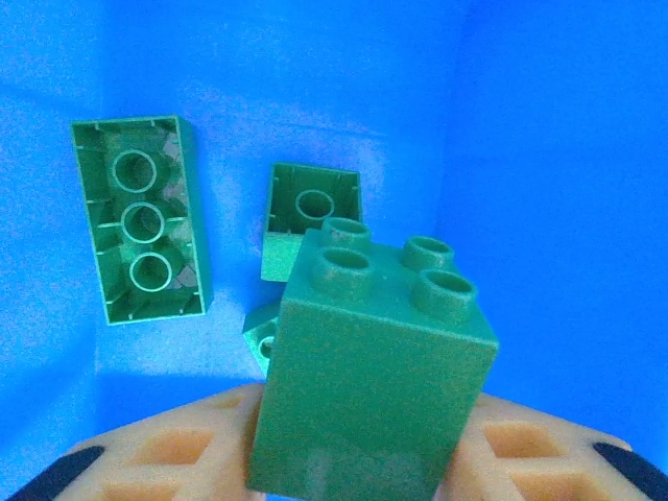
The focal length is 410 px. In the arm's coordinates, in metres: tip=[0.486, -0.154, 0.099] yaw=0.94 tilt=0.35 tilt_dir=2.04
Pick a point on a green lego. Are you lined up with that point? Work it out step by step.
Green lego: pixel (383, 350)
Where the gripper would land: (344, 405)
Gap right in the image ≈ 0.000 m
Gap up in the image ≈ 0.025 m
Image right, in the arm's axes = (cos(yaw), sin(yaw)) = (cos(0.94), sin(0.94)) = (0.590, 0.808)
Image up, in the arm's axes = (-sin(yaw), cos(yaw)) = (-0.808, 0.590)
Move = gap right × image right + gap up × image up = 0.000 × (0.590, 0.808) + 0.025 × (-0.808, 0.590) = (-0.020, 0.015) m
New position = tip + move = (0.486, -0.154) + (-0.020, 0.015) = (0.466, -0.139) m
Distance to move = √((-0.020)² + 0.015²) = 0.025 m
Lined up (within 0.02 m)? 0.025 ≥ 0.02, so no
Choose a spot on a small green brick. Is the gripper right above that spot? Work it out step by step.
Small green brick: pixel (307, 193)
Where the gripper would land: (344, 405)
Gap right in the image ≈ -0.004 m
Gap up in the image ≈ 0.048 m
Image right, in the arm's axes = (cos(yaw), sin(yaw)) = (cos(0.94), sin(0.94)) = (0.590, 0.808)
Image up, in the arm's axes = (-sin(yaw), cos(yaw)) = (-0.808, 0.590)
Move = gap right × image right + gap up × image up = -0.004 × (0.590, 0.808) + 0.048 × (-0.808, 0.590) = (-0.041, 0.025) m
New position = tip + move = (0.486, -0.154) + (-0.041, 0.025) = (0.445, -0.129) m
Distance to move = √((-0.041)² + 0.025²) = 0.048 m
Lined up (within 0.02 m)? 0.048 ≥ 0.02, so no
